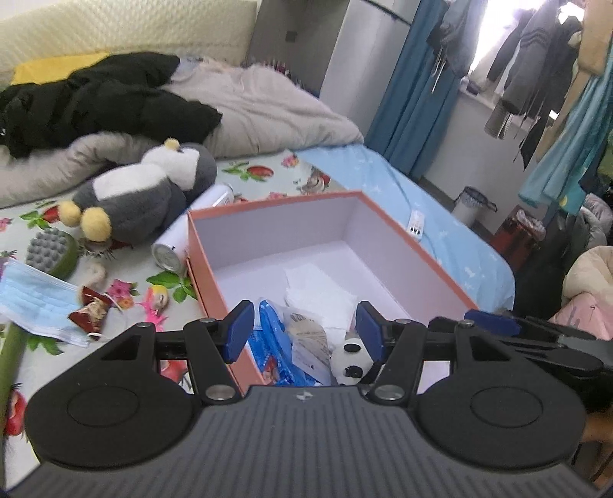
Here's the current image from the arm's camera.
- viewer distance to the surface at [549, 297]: 111cm
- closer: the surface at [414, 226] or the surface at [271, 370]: the surface at [271, 370]
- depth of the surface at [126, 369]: 6cm
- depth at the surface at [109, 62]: 63cm
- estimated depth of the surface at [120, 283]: 37cm
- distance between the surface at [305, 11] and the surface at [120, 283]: 228cm
